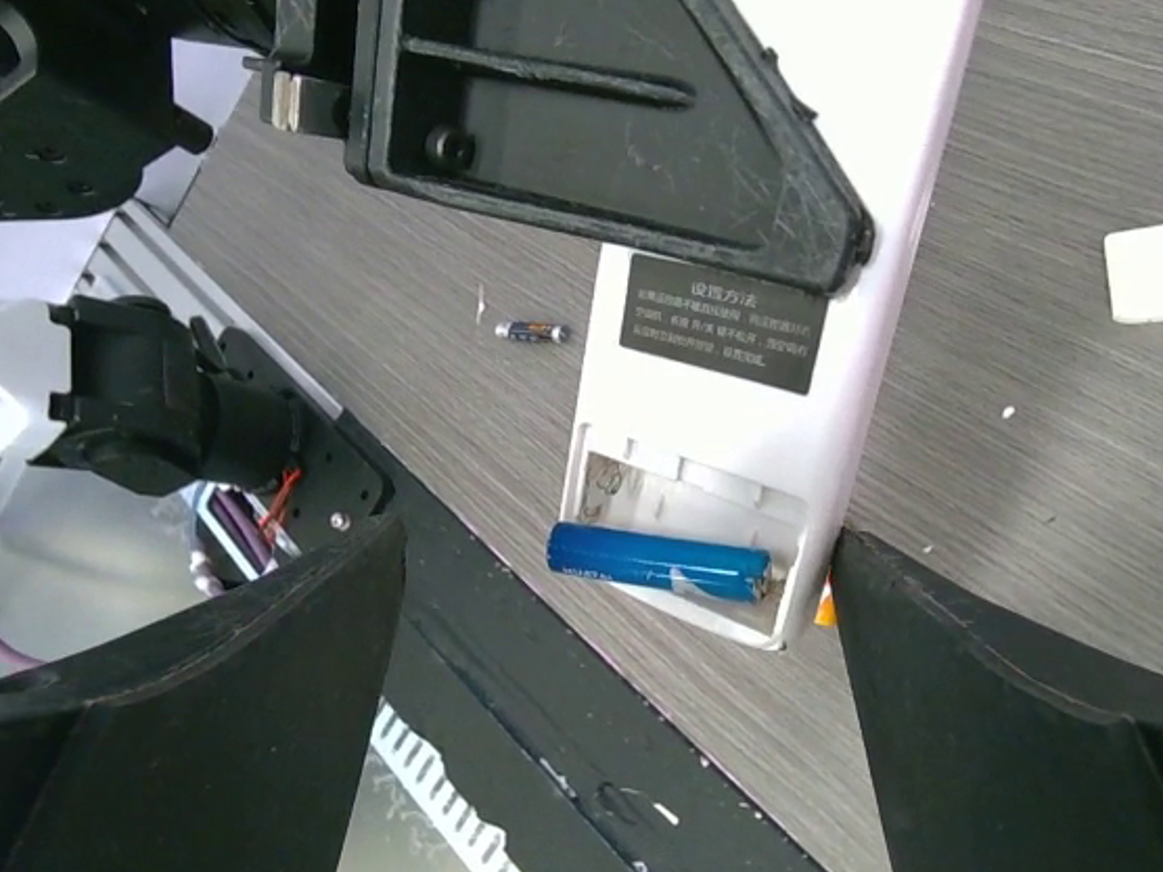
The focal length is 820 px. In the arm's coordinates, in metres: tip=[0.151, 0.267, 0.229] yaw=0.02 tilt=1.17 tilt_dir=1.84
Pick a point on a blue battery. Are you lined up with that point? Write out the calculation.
Blue battery: pixel (588, 551)
Spot straight below the gripper: (626, 545)
Error right in the picture ≈ -0.008 m
Error up in the picture ≈ -0.001 m
Picture right, in the arm's axes = (cos(yaw), sin(yaw)) = (cos(0.02), sin(0.02)) = (1.000, 0.020)
Picture up, in the arm's axes = (-sin(yaw), cos(yaw)) = (-0.020, 1.000)
Move = error right × picture right + error up × picture up = -0.008 × (1.000, 0.020) + (-0.001) × (-0.020, 1.000) = (-0.008, -0.001) m
New position = tip + move = (0.151, 0.267) + (-0.008, -0.001) = (0.143, 0.266) m
Distance to move = √((-0.008)² + (-0.001)²) = 0.008 m
Lined up (within 0.02 m)? 0.008 < 0.02, so yes
